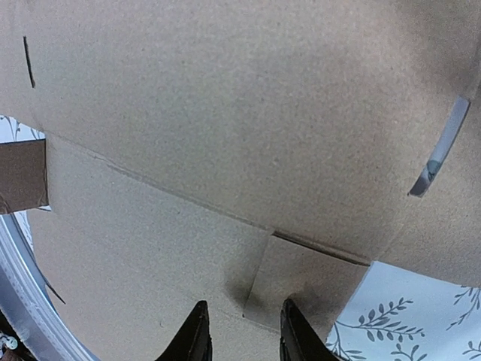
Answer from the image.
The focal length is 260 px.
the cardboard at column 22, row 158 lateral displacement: Left: 0.130 m.
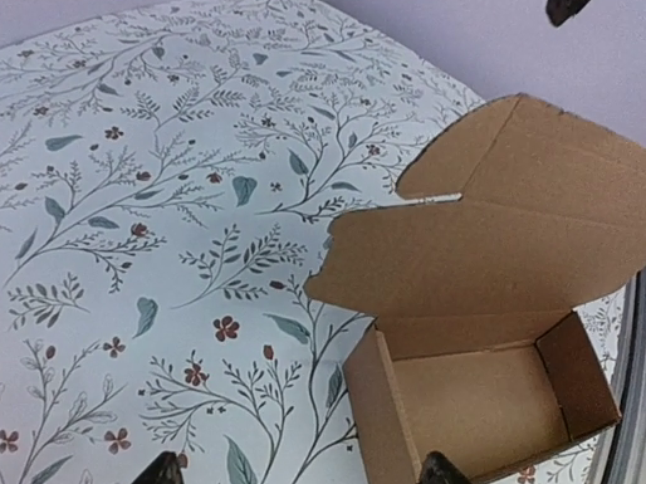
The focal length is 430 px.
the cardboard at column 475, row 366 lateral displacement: Right: 0.125 m.
